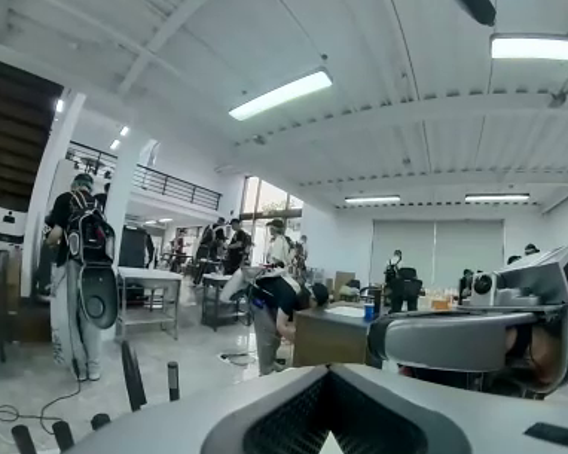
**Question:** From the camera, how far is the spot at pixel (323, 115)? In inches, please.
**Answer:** Roughly 100.9 inches.

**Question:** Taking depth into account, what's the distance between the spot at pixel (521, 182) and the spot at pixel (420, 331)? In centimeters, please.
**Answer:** Roughly 438.9 centimeters.

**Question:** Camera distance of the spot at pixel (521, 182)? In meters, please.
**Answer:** Roughly 2.357 meters.

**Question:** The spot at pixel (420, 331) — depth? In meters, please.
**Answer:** Roughly 0.096 meters.

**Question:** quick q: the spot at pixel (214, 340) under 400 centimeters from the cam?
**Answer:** Yes.

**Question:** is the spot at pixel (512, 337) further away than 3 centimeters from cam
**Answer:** Yes.

